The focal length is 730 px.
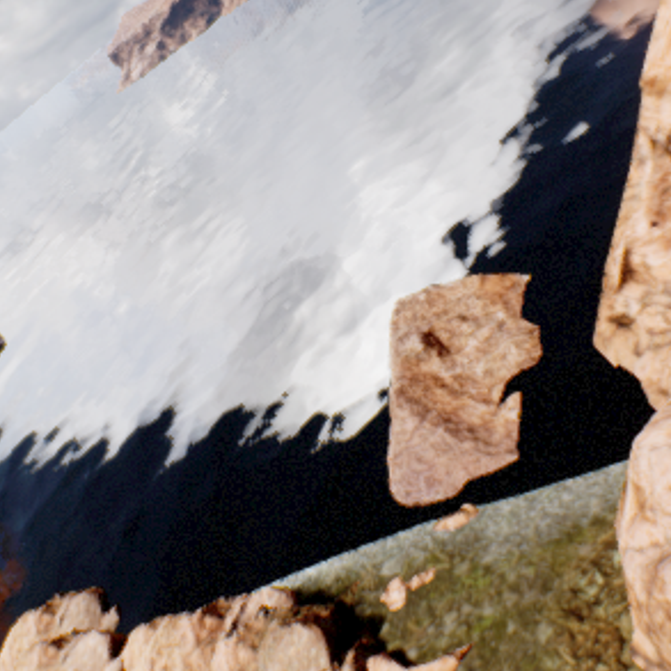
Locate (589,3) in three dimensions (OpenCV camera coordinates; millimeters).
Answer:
(21932, -28685, 60211)

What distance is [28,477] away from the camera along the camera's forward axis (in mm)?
63751

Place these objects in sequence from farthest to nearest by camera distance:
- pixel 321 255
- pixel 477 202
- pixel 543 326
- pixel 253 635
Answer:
pixel 321 255, pixel 477 202, pixel 543 326, pixel 253 635

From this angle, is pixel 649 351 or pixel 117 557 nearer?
pixel 649 351

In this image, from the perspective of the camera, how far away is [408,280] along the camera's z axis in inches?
1927

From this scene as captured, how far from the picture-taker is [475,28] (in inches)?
2839

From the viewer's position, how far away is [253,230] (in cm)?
7107

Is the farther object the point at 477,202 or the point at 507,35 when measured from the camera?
the point at 507,35

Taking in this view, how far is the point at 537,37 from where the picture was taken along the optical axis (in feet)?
203

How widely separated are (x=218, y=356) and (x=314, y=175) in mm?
22971

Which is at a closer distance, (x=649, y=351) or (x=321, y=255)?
(x=649, y=351)

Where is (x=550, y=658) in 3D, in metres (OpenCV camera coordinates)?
(6.55, 9.59, 25.74)

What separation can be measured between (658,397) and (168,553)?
28.3m

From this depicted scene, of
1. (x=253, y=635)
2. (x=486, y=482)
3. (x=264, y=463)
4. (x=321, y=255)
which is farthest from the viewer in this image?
(x=321, y=255)

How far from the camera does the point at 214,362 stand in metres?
57.6

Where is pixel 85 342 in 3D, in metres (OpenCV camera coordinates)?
(-26.58, 0.30, 77.77)

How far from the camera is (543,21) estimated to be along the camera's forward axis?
6332 centimetres

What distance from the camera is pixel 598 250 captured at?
131 ft

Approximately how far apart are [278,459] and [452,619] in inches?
690

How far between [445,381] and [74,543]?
95.7 feet

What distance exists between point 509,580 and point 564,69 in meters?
40.6

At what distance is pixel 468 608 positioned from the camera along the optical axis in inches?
1159

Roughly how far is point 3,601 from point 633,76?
183 ft
